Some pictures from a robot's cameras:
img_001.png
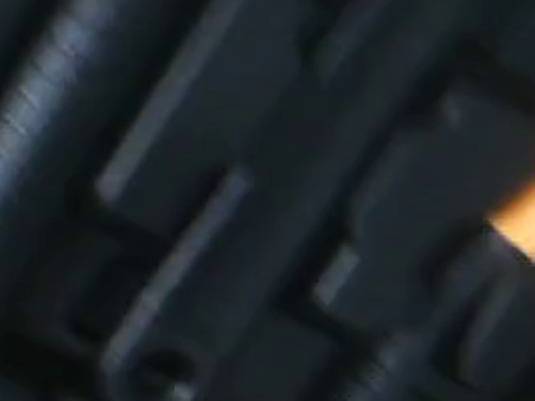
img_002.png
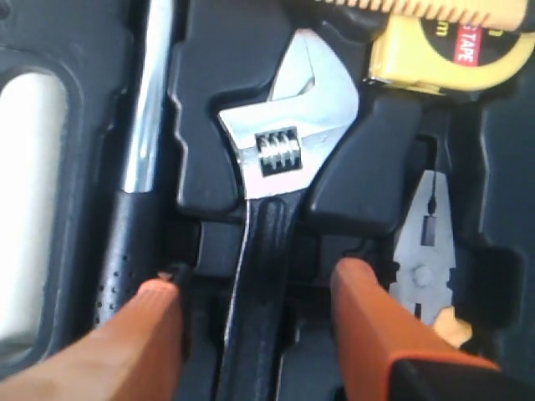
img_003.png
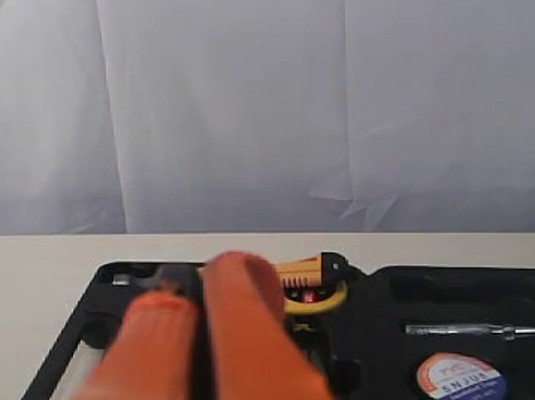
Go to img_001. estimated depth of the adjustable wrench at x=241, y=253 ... 183 mm
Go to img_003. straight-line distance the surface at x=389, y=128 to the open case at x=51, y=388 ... 410 mm
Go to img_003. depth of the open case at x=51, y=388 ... 487 mm
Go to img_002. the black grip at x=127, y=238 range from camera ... 111 mm
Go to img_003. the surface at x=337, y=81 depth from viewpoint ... 729 mm
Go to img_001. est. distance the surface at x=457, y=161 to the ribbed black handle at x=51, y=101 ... 77 mm
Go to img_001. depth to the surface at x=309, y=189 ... 183 mm
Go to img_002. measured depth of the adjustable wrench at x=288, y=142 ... 116 mm
